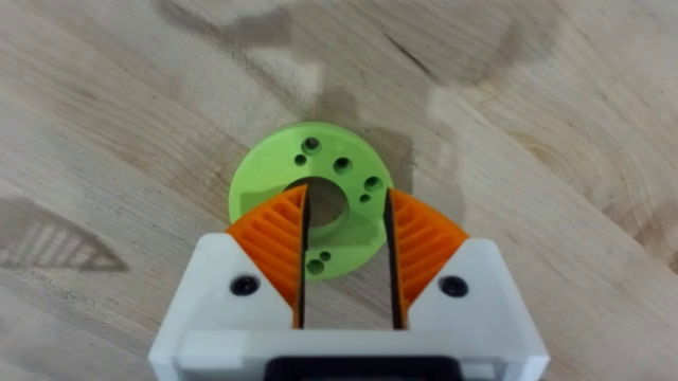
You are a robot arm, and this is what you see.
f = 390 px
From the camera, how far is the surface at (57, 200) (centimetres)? Roughly 21.4 centimetres
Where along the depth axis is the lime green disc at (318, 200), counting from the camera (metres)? Roughly 0.226 metres
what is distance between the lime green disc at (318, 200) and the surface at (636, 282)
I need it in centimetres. Roughly 22.6 centimetres
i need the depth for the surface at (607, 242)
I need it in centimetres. Roughly 25.3 centimetres
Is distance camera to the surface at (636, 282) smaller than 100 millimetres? No
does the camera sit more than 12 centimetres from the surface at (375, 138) Yes
